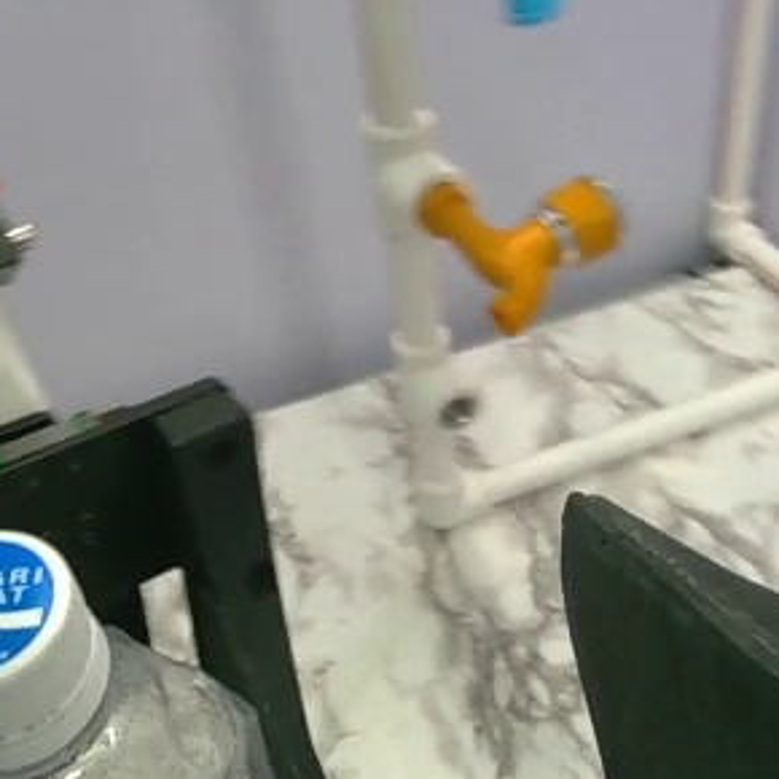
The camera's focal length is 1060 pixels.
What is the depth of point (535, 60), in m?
0.790
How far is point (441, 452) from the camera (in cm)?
69.8
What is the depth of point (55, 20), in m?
0.663
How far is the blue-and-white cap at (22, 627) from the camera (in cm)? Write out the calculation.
Actual size ≈ 3.6 cm
Edges: (0, 772), (36, 539)
Size in pixels = √((36 − 0)² + (772 − 539)²) = 236 px
Distance from the camera = focal length × actual size ÷ size in pixels = 1060 × 3.6 ÷ 236 = 16.2 cm
